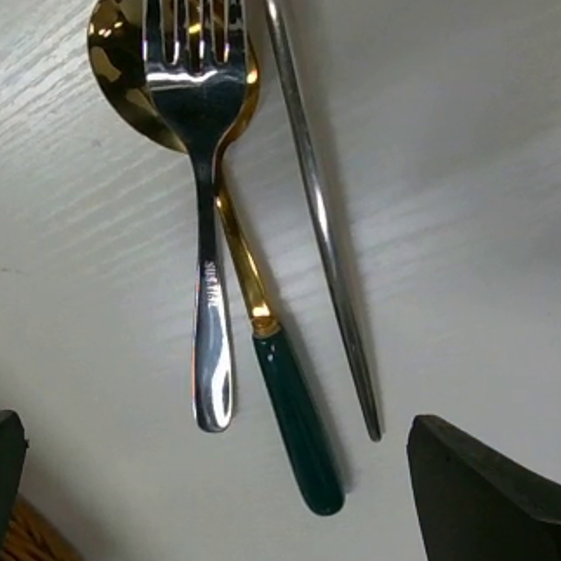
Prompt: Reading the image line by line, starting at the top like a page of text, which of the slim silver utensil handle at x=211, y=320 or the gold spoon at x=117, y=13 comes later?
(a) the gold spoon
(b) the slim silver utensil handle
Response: b

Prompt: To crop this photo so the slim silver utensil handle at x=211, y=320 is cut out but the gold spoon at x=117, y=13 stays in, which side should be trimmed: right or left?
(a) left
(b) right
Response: b

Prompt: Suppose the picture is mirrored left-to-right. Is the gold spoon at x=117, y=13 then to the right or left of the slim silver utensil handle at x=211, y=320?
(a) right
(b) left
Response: a

